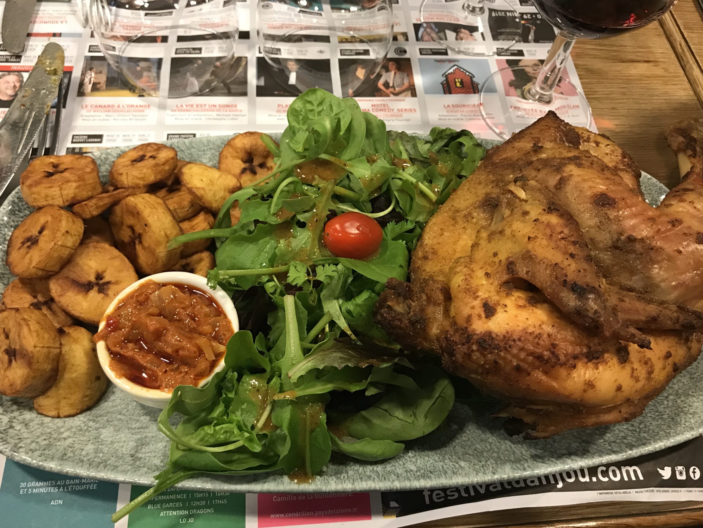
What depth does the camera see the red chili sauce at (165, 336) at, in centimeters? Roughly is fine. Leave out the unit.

26

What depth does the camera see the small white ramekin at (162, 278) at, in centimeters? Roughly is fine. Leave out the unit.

28

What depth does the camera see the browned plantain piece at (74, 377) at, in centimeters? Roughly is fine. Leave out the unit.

27

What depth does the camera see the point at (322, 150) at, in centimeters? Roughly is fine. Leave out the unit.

30

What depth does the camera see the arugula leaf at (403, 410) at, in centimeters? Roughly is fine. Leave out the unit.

26

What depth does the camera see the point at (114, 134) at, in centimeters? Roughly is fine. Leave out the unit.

38

